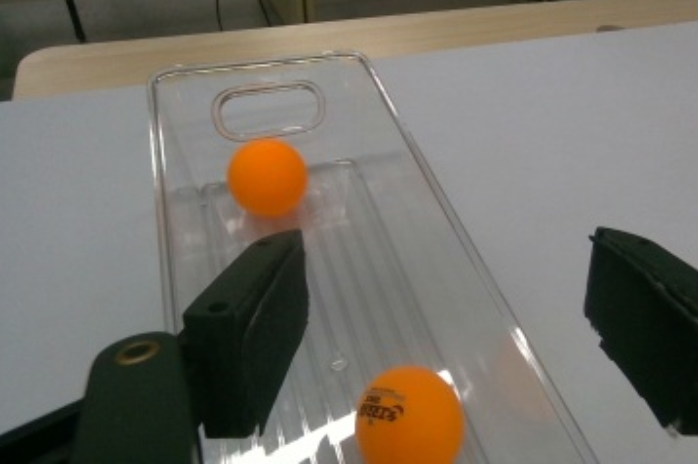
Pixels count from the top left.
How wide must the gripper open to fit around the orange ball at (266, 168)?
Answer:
3.7 cm or so.
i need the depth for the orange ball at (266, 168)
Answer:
That's 20.2 cm.
